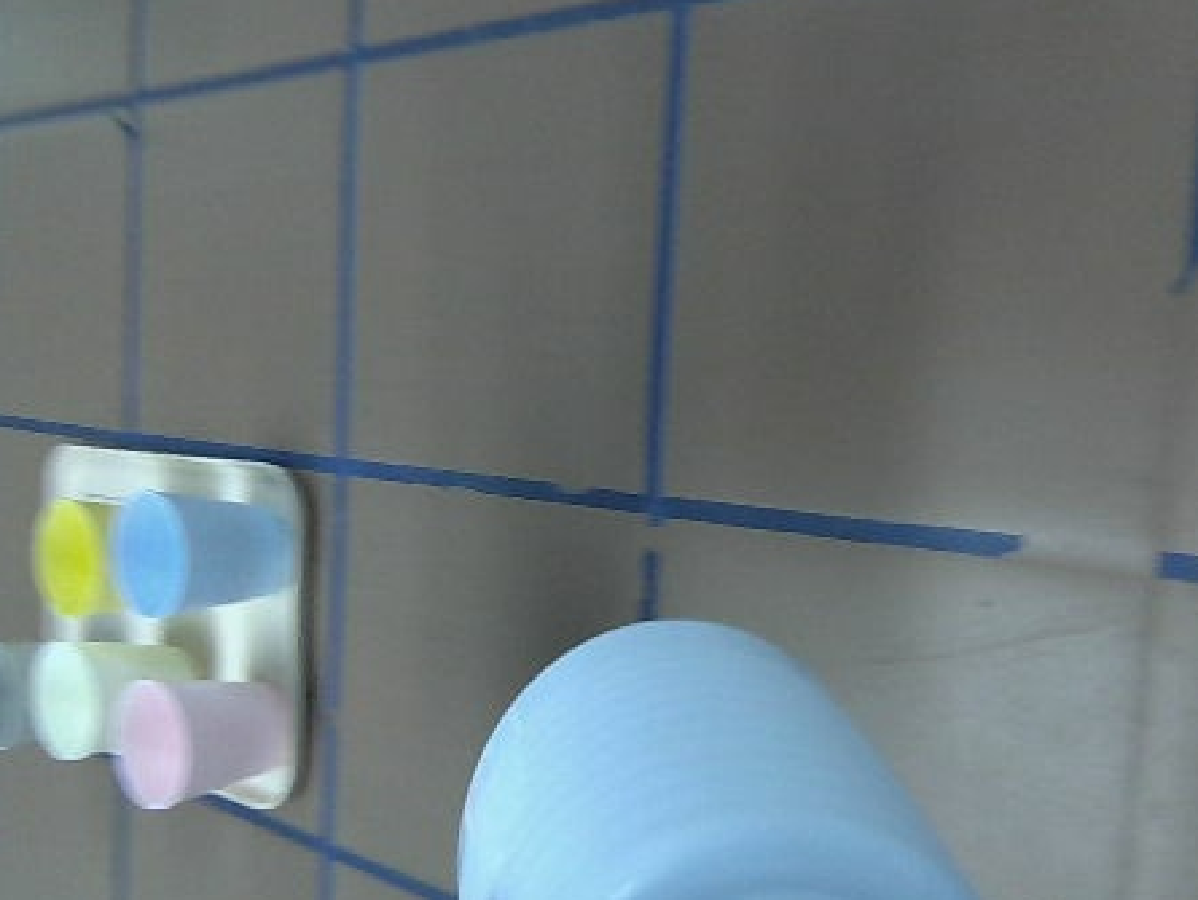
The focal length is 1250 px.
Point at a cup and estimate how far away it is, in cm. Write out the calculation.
Location: (192, 737)
Endpoints: (116, 744), (291, 744)
Apparent size = 291 - 116 = 175 px
Real size ≈ 10.0 cm
Depth = focal length * real size / apparent size = 1250 * 10.0 / 175 = 71.4 cm
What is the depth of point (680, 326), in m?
0.60
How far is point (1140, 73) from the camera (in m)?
0.46
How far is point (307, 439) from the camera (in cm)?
77.7
